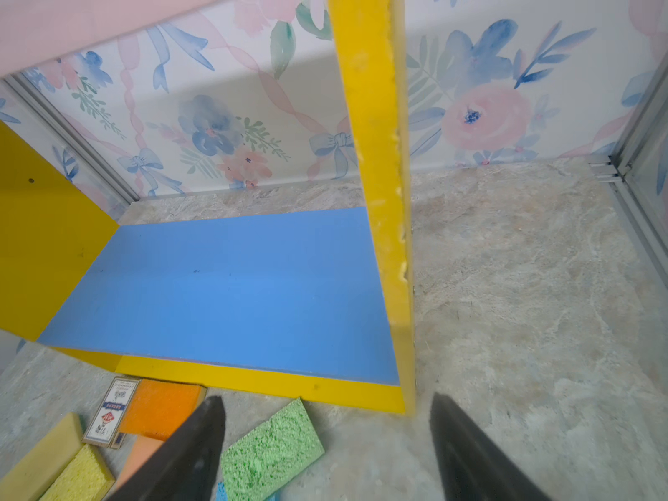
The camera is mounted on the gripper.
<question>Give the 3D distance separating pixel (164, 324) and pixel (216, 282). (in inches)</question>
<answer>2.9</answer>
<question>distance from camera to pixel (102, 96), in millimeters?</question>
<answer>622</answer>
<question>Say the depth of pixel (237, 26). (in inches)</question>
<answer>18.8</answer>
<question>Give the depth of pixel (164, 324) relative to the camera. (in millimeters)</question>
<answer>336</answer>
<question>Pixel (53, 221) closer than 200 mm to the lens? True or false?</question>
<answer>false</answer>
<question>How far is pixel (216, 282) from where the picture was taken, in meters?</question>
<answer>0.355</answer>
